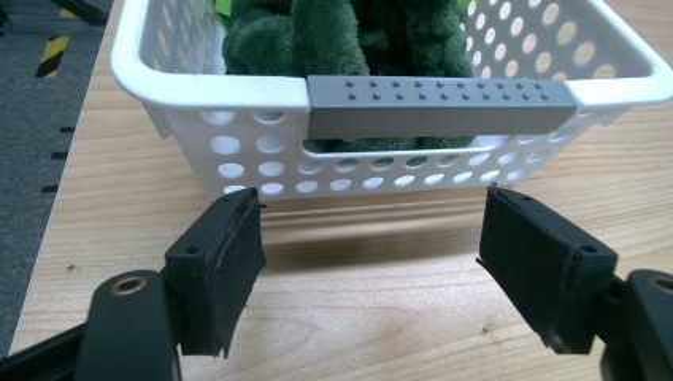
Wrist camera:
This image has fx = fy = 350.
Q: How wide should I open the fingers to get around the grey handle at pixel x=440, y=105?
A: Looks like 1.6 cm.
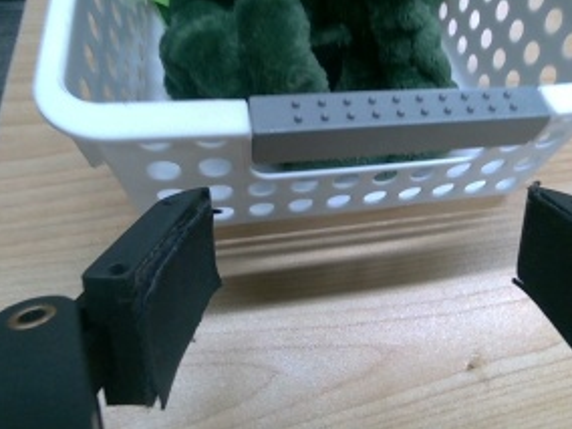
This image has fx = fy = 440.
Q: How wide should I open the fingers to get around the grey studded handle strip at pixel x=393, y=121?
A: Looks like 1.7 cm.
